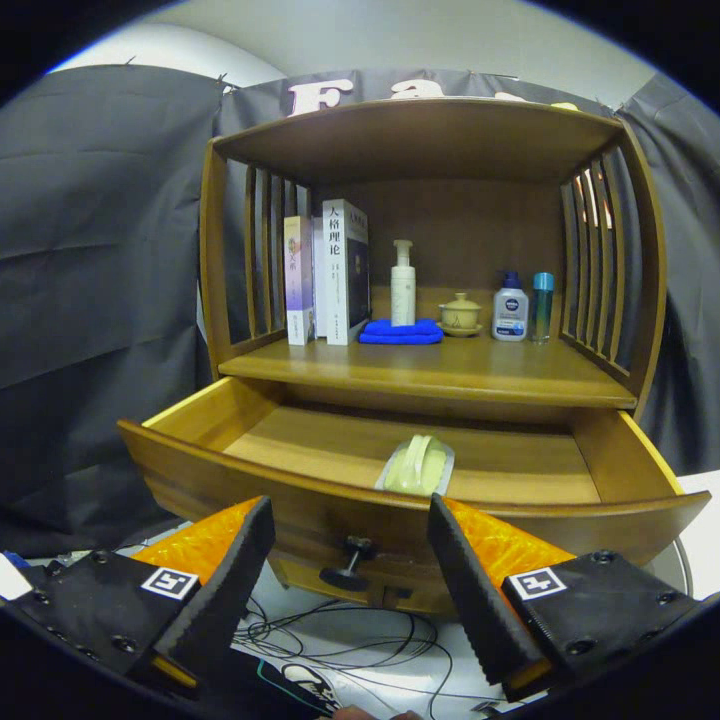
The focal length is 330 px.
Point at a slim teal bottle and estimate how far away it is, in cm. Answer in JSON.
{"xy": [544, 281], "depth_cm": 47.6}
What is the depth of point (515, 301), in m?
0.508
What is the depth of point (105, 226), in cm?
59.9
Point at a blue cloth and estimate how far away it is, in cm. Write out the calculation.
Position in the image: (379, 333)
Opposite edges: (361, 332), (441, 331)
Size in the image = √((441 - 361)² + (332 - 331)²) = 80 px
Actual size ≈ 12.9 cm
Distance from the camera = focal length × actual size / size in the image = 330 × 12.9 / 80 = 53.2 cm
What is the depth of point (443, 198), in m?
0.565
